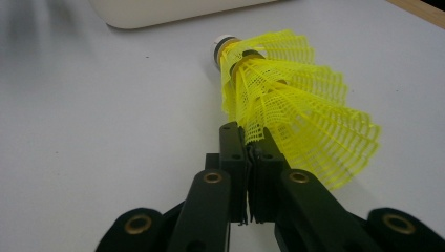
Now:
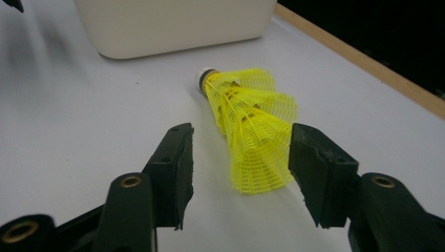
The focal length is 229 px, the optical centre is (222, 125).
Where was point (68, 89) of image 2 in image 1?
[69, 66]
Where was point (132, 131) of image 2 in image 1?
[136, 115]
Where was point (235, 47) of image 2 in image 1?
[265, 10]
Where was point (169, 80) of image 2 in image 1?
[183, 52]
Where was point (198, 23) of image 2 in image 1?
out of view
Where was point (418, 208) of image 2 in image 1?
on the gripper
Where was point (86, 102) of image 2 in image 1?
[87, 80]
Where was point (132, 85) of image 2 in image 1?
[140, 59]
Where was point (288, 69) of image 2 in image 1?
[332, 35]
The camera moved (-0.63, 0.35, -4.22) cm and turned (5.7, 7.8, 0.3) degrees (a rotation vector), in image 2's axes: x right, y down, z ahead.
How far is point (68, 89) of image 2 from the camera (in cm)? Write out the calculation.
Match in image 1: (69, 66)
Lens distortion: small
Without the rotation = (69, 66) rotated by (-5.7, -7.8, -0.3) degrees = (23, 86)
Disparity in x = 23 - 68 = -45 px
Pixels from centre = 23 - 222 = -199 px
Depth = (focal length * move right - pixels from centre * move ahead) / disparity = (229 * (-0.63) - (-199) * (-4.22)) / (-45) = (-144.27 - 839.78) / (-45) = -984.05 / (-45) = 21.9 cm
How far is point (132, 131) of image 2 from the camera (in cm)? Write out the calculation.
Match in image 1: (136, 115)
Lens distortion: small
Without the rotation = (136, 115) rotated by (-5.7, -7.8, -0.3) degrees = (98, 138)
Disparity in x = 98 - 132 = -34 px
Pixels from centre = 98 - 222 = -124 px
Depth = (focal length * move right - pixels from centre * move ahead) / disparity = (229 * (-0.63) - (-124) * (-4.22)) / (-34) = (-144.27 - 523.28) / (-34) = -667.55 / (-34) = 19.6 cm
